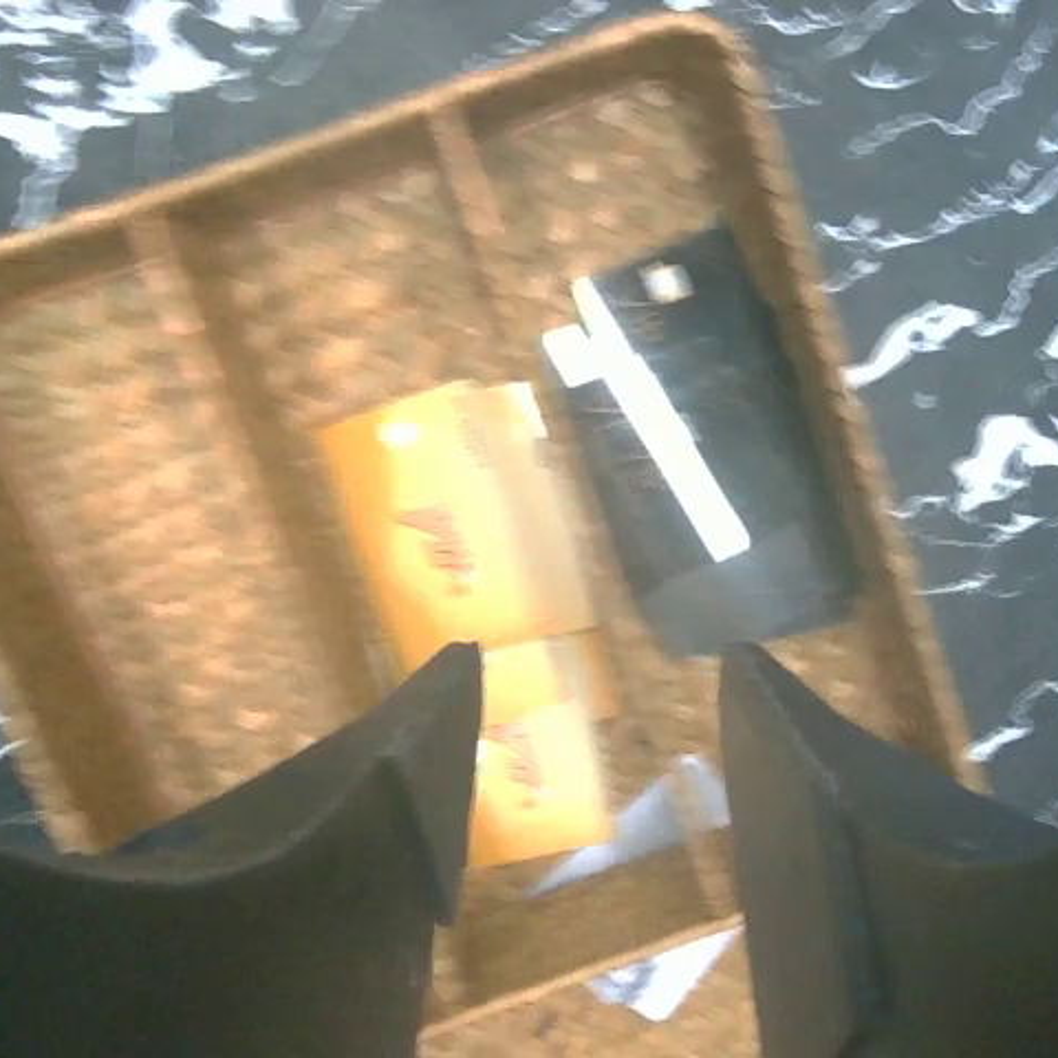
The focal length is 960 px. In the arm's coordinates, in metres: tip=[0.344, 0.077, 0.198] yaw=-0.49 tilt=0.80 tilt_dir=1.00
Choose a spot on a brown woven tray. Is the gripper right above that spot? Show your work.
Brown woven tray: pixel (93, 373)
Where the gripper would land: (543, 550)
Offset right in the picture ≈ -0.144 m
Offset up in the picture ≈ 0.060 m
Picture right, in the arm's axes = (cos(yaw), sin(yaw)) = (cos(-0.49), sin(-0.49)) = (0.882, -0.471)
Picture up, in the arm's axes = (-sin(yaw), cos(yaw)) = (0.471, 0.882)
Move = offset right × picture right + offset up × picture up = -0.144 × (0.882, -0.471) + 0.060 × (0.471, 0.882) = (-0.099, 0.121) m
Goal = tip + move = (0.344, 0.077) + (-0.099, 0.121) = (0.245, 0.198) m
Distance to move = √((-0.099)² + 0.121²) = 0.156 m
Lined up (within 0.02 m)? 0.156 ≥ 0.02, so no
